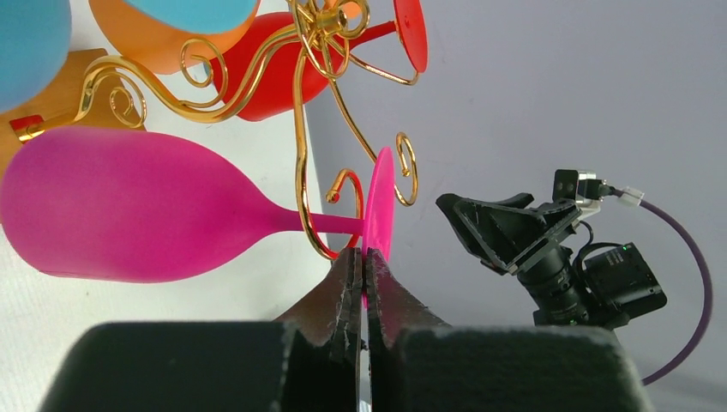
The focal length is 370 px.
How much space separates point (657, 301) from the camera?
1.212 feet

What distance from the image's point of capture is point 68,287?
35.7 centimetres

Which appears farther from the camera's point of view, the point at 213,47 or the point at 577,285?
the point at 577,285

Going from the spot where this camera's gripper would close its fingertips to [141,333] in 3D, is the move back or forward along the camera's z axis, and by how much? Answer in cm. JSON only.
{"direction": "back", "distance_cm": 11.7}

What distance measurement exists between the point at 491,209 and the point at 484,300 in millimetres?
484

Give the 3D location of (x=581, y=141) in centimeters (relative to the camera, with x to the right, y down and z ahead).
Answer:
(38.2, -12.3, 66.2)

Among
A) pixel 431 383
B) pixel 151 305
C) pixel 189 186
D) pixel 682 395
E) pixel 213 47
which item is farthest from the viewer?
pixel 682 395

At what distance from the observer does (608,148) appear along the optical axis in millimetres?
648

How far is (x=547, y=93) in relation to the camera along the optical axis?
0.670 metres

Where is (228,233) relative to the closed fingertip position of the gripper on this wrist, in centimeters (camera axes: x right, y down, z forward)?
(-6.3, -0.7, 2.0)

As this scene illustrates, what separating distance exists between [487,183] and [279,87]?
533mm

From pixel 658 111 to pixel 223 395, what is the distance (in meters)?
0.780

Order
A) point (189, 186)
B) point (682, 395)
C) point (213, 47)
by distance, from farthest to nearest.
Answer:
1. point (682, 395)
2. point (213, 47)
3. point (189, 186)

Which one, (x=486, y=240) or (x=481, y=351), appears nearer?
(x=481, y=351)

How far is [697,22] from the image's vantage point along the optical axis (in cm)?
57.0

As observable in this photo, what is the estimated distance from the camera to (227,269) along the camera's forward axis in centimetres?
55.2

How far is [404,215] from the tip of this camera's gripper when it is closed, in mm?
683

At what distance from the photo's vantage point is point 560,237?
0.377 metres

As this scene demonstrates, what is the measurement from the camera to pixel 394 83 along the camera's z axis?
77.7 cm

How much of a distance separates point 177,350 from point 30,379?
429 mm

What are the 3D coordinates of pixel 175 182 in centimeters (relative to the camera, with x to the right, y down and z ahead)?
(-8.6, -1.2, 16.5)

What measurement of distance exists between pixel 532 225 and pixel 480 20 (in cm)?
49.1

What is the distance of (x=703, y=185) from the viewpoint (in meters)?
0.600

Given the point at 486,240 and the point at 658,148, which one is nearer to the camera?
the point at 486,240

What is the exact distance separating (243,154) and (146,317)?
28.6 centimetres

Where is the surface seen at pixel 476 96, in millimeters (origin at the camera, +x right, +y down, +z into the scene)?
(208, -220, 720)

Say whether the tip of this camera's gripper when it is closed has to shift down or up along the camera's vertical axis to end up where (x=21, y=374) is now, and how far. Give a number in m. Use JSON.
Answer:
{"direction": "down", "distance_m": 0.125}
